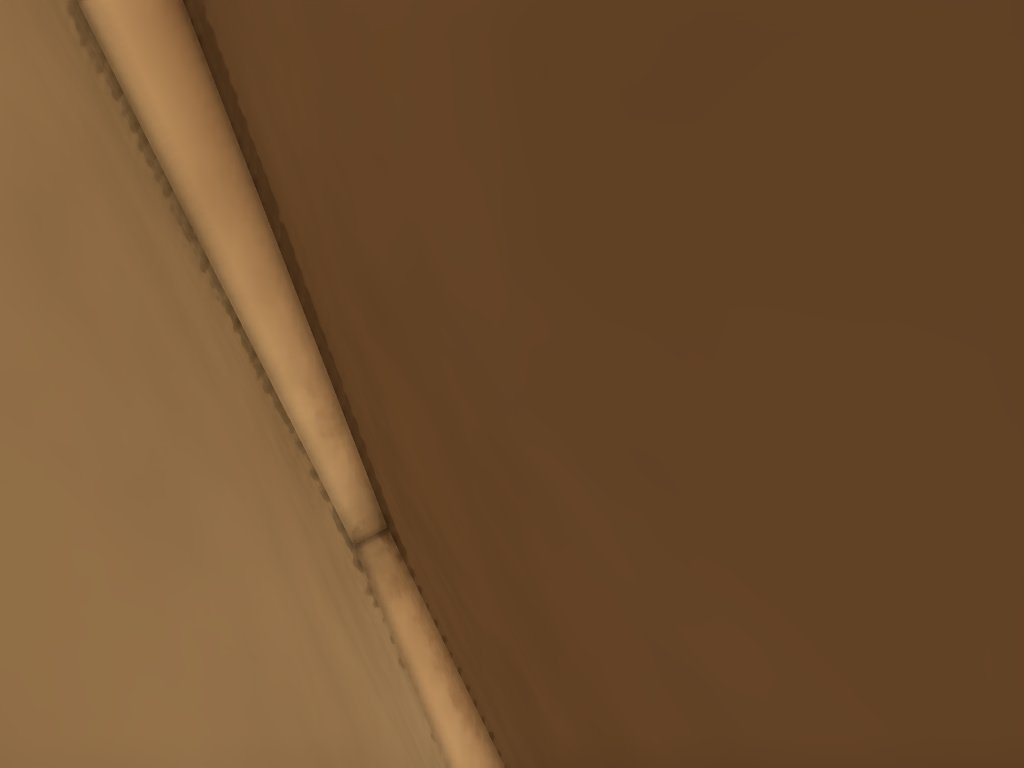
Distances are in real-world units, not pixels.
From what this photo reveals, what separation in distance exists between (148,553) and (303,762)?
14.0cm

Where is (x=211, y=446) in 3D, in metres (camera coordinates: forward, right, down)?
(0.331, -0.207, 0.043)

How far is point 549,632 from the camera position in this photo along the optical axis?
1.111 ft

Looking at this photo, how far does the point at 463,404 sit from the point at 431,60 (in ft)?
0.603

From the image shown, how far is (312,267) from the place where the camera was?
0.717 metres

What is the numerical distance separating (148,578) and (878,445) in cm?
20.9

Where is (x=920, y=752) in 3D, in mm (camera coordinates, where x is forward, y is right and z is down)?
(102, 87, 78)

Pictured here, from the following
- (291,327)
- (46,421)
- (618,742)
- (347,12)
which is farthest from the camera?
(291,327)

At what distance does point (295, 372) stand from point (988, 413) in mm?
1481

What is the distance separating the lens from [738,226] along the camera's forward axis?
91 millimetres

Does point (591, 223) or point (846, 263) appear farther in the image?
point (591, 223)

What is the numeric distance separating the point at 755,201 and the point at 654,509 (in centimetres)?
10.1

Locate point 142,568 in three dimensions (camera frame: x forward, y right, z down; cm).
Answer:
(16.1, -12.4, 6.2)

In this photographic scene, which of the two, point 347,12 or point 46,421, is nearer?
point 46,421

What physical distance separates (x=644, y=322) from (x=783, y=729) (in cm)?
12.8

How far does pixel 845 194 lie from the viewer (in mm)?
74

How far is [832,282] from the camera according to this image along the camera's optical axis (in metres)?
0.080

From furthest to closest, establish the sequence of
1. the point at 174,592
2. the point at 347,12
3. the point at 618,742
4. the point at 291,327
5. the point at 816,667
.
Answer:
the point at 291,327
the point at 618,742
the point at 347,12
the point at 174,592
the point at 816,667

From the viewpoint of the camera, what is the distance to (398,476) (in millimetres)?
822

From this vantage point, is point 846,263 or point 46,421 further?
point 46,421

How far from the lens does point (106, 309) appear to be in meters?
0.242

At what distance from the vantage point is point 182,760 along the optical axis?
135mm

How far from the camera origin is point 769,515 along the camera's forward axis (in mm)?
113
